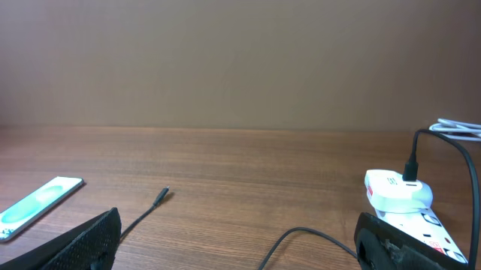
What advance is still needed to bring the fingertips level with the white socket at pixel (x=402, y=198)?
Approx. 16.6 centimeters.
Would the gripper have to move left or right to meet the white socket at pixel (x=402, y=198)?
Right.
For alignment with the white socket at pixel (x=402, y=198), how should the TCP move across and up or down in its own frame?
Right by 20.0 centimeters, then down by 12.3 centimeters.
